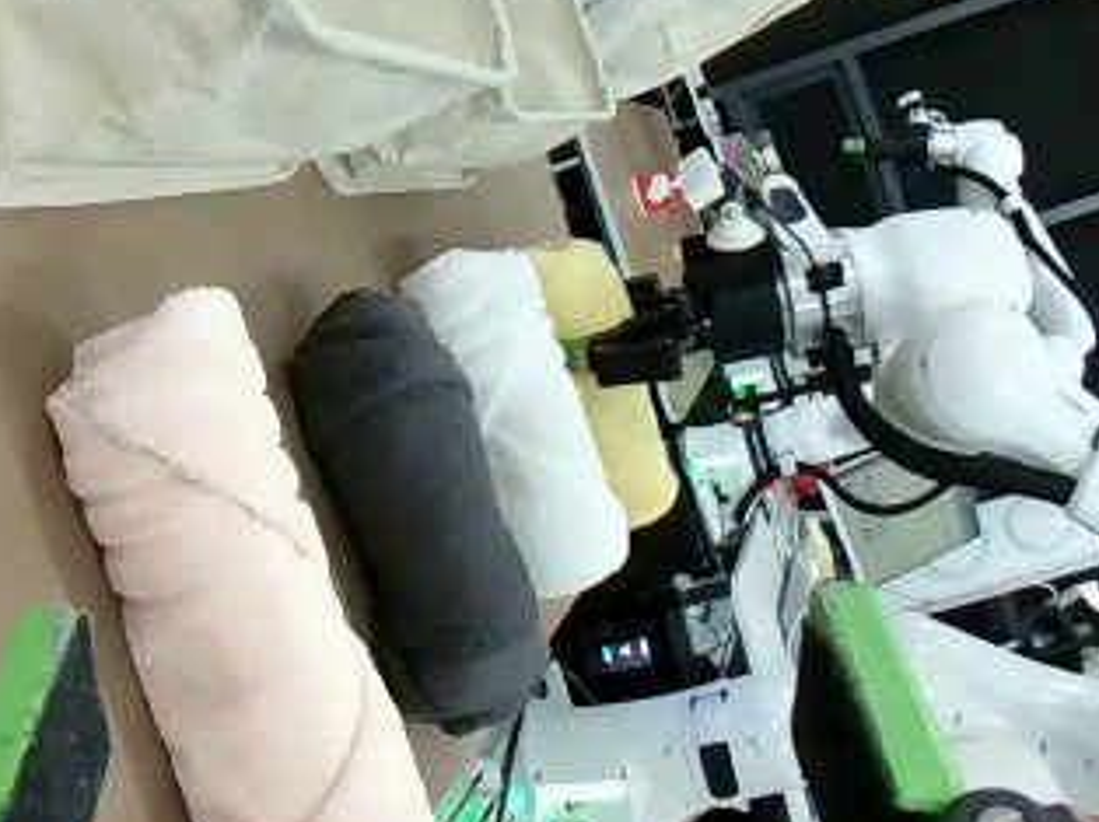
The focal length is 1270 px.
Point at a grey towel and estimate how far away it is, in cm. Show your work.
Location: (383, 397)
Edges: (346, 293), (491, 721)
Span in pixels = sqrt((491 - 346)^2 + (721 - 293)^2) = 452 px
True span: about 20.7 cm
Distance from the camera = focal length * true span / span in pixels = 1270 * 20.7 / 452 = 58.2 cm
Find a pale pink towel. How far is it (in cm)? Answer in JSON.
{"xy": [274, 711], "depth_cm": 37.9}
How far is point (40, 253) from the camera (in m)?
0.434
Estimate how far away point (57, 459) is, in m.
0.408
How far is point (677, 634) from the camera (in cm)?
256.4
